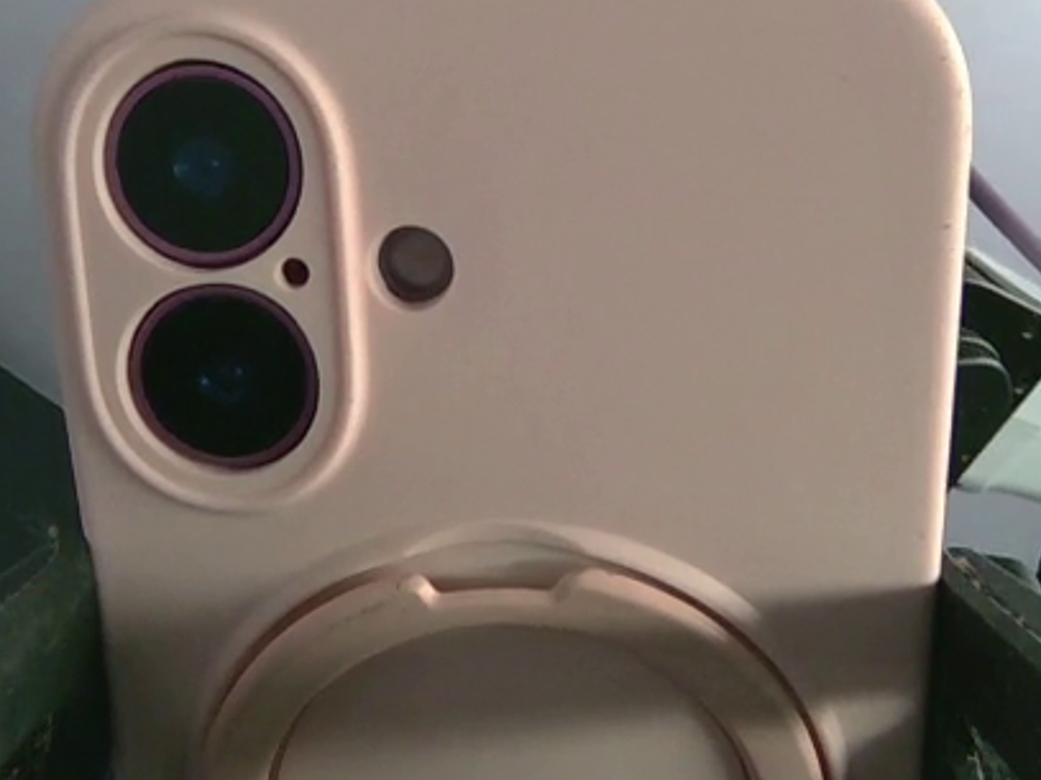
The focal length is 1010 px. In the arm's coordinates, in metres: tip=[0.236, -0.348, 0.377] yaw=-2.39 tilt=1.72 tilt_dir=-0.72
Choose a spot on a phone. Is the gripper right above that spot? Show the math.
Phone: pixel (510, 287)
Going straight down, the gripper lands at: (510, 602)
Error right in the image ≈ -0.019 m
Error up in the image ≈ -0.004 m
Image right, in the arm's axes = (cos(yaw), sin(yaw)) = (cos(-2.39), sin(-2.39)) = (-0.731, -0.683)
Image up, in the arm's axes = (-sin(yaw), cos(yaw)) = (0.683, -0.731)
Move = error right · image right + error up · image up = -0.019 · (-0.731, -0.683) + (-0.004) · (0.683, -0.731) = (0.011, 0.016) m
Target = tip + move = (0.236, -0.348) + (0.011, 0.016) = (0.247, -0.332) m
Distance to move = √(0.011² + 0.016²) = 0.019 m
Lined up (within 0.02 m)? 0.019 < 0.02, so yes
